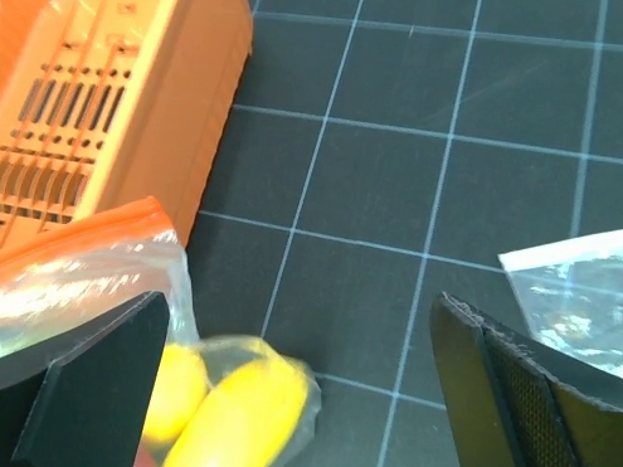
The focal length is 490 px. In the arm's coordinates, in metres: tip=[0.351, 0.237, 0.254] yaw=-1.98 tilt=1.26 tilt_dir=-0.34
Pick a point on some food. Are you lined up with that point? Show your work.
Food: pixel (243, 424)
Spot straight below the gripper: (361, 390)
Gap right in the picture ~ -0.070 m
Gap up in the picture ~ -0.026 m
Picture right, in the arm's axes = (cos(yaw), sin(yaw)) = (cos(-1.98), sin(-1.98)) = (-0.398, -0.917)
Picture up, in the arm's axes = (-sin(yaw), cos(yaw)) = (0.917, -0.398)
Move = gap right * picture right + gap up * picture up = -0.070 * (-0.398, -0.917) + (-0.026) * (0.917, -0.398) = (0.004, 0.075) m
Goal = tip + move = (0.351, 0.237) + (0.004, 0.075) = (0.355, 0.312) m
Length of the move = sqrt(0.004**2 + 0.075**2) = 0.075 m
Lined up (within 0.02 m)? 0.075 >= 0.02, so no
